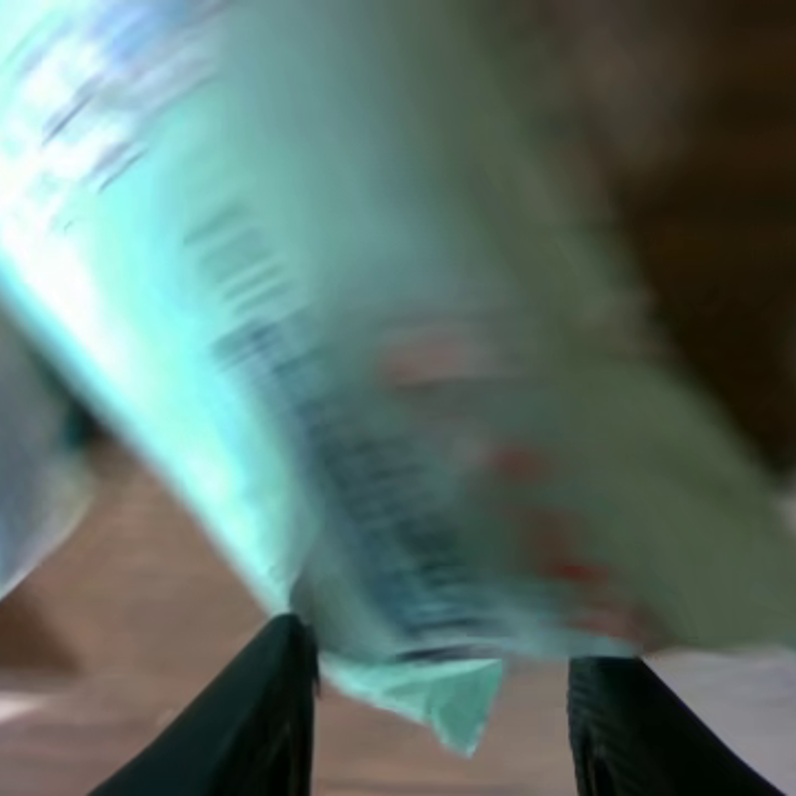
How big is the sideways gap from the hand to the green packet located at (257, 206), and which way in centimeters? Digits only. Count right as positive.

-2.0

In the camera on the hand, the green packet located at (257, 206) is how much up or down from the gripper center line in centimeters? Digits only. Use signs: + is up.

+5.8

